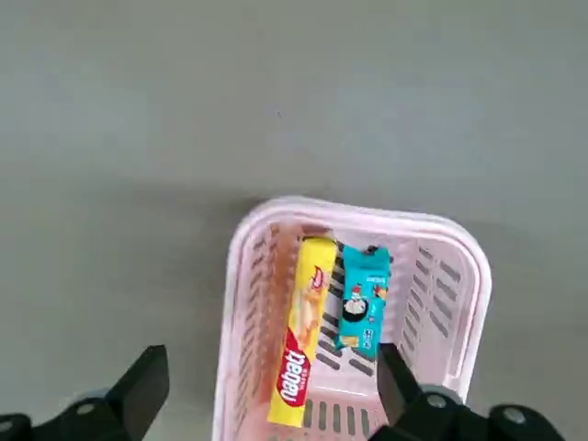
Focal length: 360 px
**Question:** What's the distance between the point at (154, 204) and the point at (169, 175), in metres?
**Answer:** 0.040 m

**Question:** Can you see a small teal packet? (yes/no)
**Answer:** Yes

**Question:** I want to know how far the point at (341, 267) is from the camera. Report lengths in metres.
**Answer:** 0.424 m

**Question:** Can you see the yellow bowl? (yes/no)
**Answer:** No

